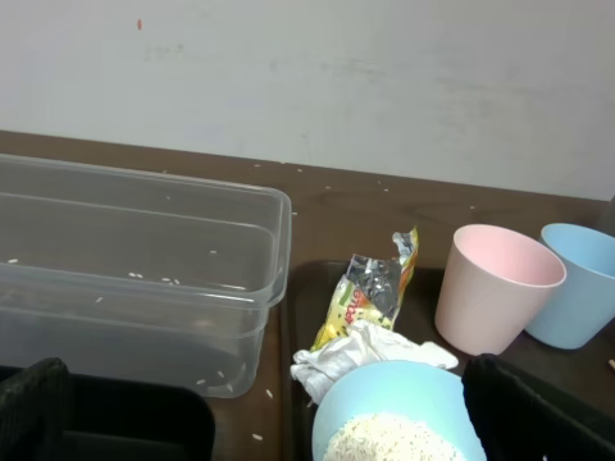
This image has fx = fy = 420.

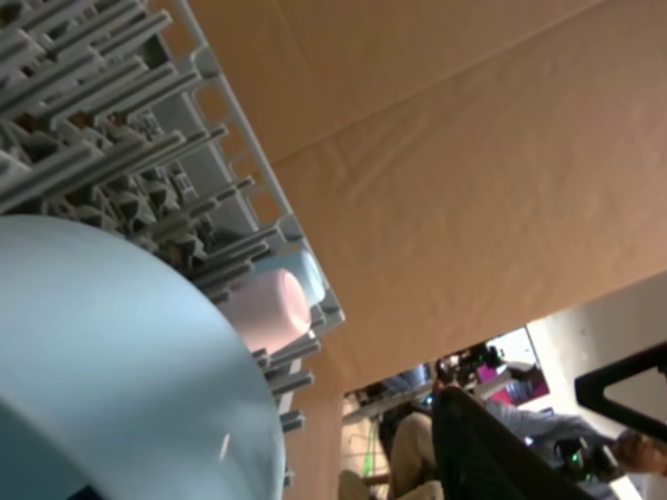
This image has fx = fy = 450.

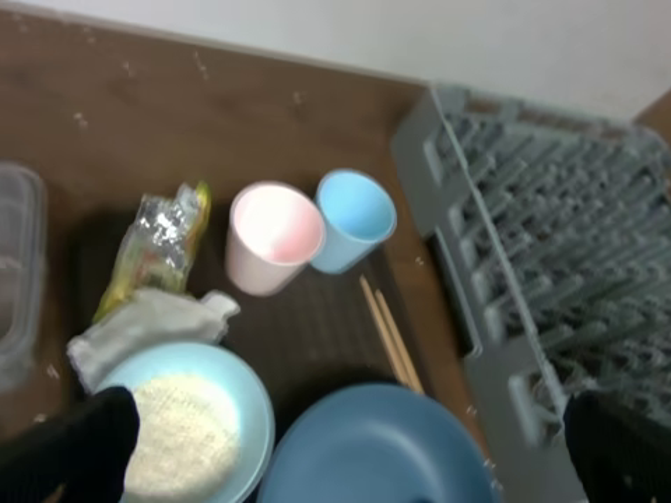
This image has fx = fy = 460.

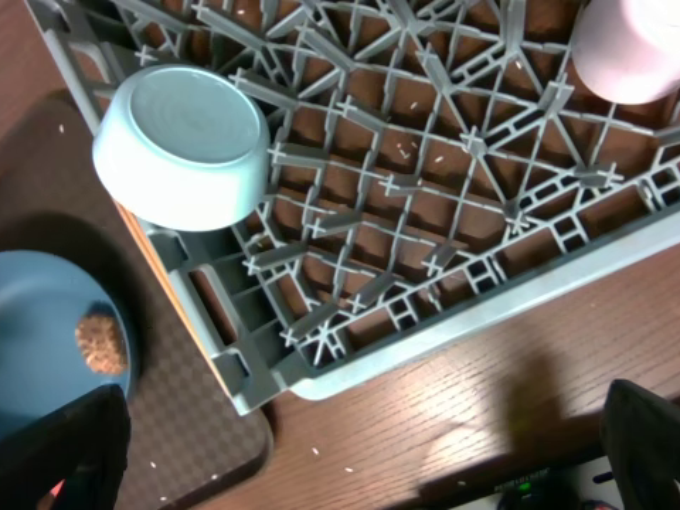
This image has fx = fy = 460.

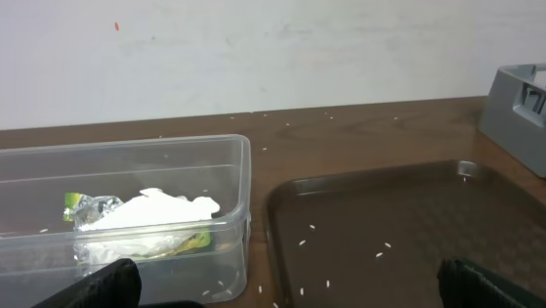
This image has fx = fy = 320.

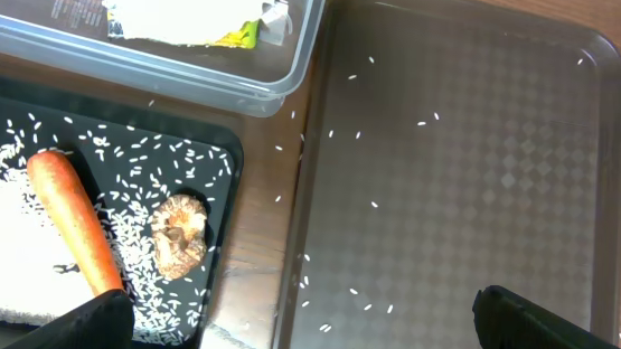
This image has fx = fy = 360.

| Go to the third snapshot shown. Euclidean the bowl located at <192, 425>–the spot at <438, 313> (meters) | 0.277 |
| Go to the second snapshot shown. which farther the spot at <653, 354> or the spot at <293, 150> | spot at <293, 150> |
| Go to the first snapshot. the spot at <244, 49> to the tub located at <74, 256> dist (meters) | 0.339 |
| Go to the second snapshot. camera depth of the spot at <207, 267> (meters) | 0.425 |
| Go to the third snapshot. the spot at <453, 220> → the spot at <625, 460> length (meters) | 0.429 |
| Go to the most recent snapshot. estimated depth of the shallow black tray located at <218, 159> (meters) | 0.305 |
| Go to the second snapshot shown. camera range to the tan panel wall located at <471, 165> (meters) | 0.659 |
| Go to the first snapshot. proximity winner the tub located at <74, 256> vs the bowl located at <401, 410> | bowl |
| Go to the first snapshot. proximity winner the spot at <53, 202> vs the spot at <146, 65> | spot at <53, 202> |
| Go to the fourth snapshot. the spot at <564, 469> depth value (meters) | 0.321 |
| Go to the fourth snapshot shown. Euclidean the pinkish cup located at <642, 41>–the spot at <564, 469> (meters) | 0.281 |
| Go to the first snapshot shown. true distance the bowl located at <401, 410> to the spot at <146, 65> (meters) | 0.510 |
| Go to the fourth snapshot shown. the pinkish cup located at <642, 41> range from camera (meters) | 0.207 |
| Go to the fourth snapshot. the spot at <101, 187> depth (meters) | 0.451 |
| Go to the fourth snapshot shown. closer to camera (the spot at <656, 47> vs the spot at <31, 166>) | spot at <656, 47> |
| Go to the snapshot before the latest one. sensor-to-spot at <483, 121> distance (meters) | 0.496 |
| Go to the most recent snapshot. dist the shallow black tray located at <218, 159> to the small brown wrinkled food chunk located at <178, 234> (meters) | 0.069 |
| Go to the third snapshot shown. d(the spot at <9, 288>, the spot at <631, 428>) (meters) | 0.404 |
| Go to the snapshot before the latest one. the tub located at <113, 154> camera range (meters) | 0.326 |
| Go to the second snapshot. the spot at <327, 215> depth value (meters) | 0.696 |
